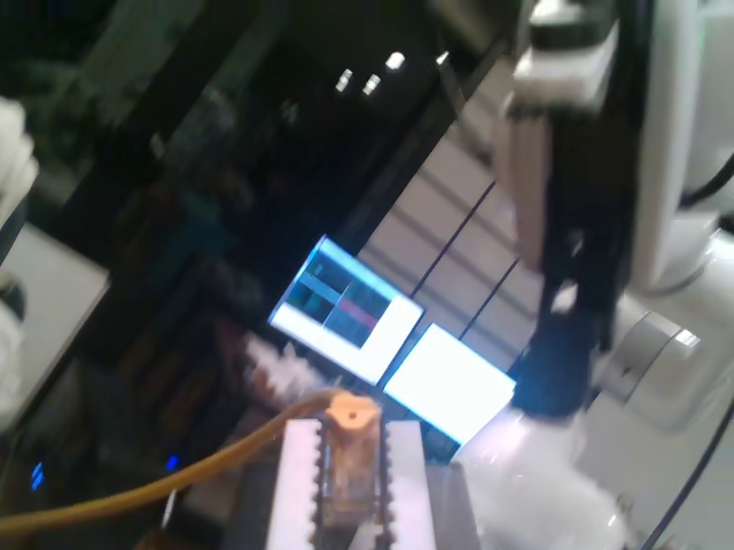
what is distance of the spot at (265,64) to the camera -> 3.29 metres
Distance of the spot at (248,213) from the lens? -> 3.20 metres
From this vantage point, how far off is the spot at (338,363)? -> 2.91 metres
What depth would a depth sensor at the camera report for the spot at (170,77)? -> 3.04 metres
depth of the spot at (373,195) -> 3.71 metres
Give the depth of the spot at (219,280) relative to the camera. -> 2.81 metres
is the spot at (412,225) further away than 6 metres from cam -> No
